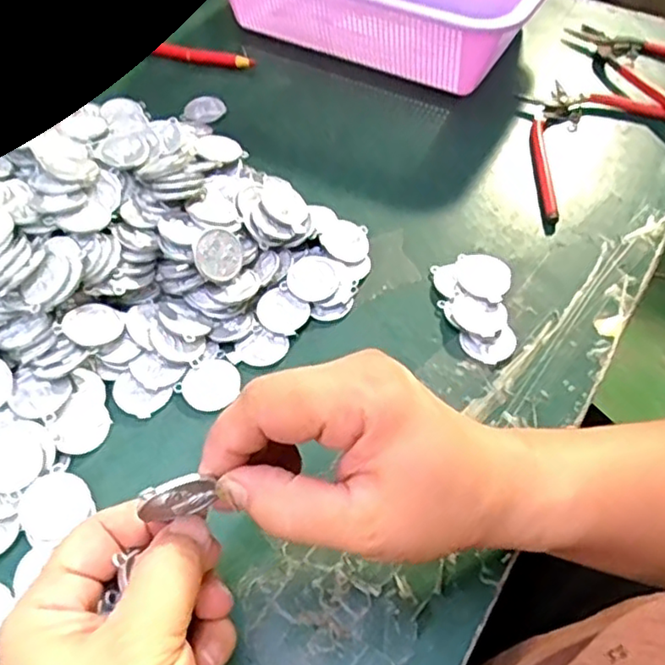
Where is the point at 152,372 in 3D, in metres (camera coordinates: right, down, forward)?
(-0.094, 0.021, 0.340)

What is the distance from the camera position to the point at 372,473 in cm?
21.6

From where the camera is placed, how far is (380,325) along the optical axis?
0.366m

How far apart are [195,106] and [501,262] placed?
255 mm

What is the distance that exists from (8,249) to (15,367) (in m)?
0.065

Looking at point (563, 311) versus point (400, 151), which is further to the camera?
point (400, 151)

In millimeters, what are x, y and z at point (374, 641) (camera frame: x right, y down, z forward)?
(17, 128, 269)

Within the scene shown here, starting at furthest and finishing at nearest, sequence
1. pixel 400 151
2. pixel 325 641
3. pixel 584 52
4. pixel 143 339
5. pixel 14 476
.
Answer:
pixel 584 52 > pixel 400 151 > pixel 143 339 > pixel 14 476 > pixel 325 641

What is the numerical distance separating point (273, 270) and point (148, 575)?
20.3cm

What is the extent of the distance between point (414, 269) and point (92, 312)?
0.185m

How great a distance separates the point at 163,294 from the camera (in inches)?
14.31

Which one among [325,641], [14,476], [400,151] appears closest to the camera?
[325,641]

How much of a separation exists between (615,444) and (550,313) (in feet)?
0.427

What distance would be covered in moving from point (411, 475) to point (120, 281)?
206mm

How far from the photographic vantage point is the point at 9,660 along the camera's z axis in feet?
0.652

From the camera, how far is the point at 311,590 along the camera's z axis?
28.1cm

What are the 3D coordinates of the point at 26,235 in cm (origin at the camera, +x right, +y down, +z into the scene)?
(-16.3, -5.2, 34.6)

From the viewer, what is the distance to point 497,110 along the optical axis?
1.607 ft

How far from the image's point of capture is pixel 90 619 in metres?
0.208

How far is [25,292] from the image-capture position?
331 mm

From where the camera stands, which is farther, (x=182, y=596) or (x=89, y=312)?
(x=89, y=312)

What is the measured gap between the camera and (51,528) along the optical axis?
29.3cm

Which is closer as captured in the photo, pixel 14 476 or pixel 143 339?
pixel 14 476
